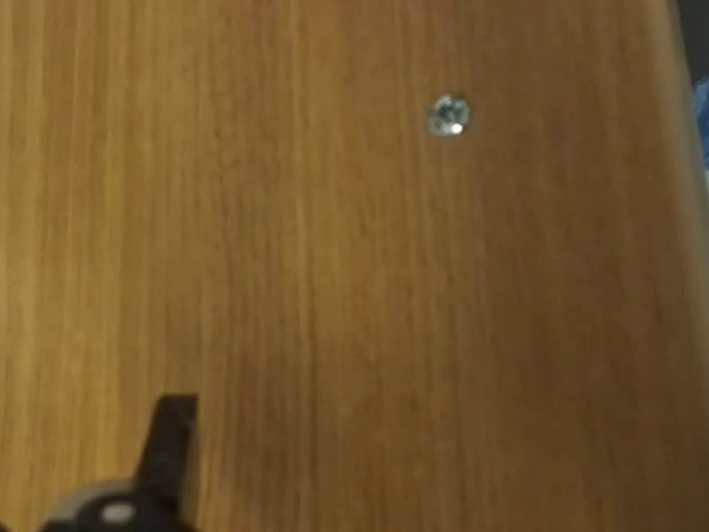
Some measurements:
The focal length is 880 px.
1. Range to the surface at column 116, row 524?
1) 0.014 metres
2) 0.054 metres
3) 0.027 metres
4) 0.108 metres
4
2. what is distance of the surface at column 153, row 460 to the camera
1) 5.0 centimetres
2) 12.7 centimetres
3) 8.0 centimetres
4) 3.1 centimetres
2
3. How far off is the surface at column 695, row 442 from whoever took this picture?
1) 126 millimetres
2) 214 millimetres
1
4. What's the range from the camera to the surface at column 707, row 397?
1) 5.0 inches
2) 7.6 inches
1
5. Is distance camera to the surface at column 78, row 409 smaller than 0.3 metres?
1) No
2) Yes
2
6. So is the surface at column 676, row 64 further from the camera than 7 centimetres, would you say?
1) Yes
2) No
1
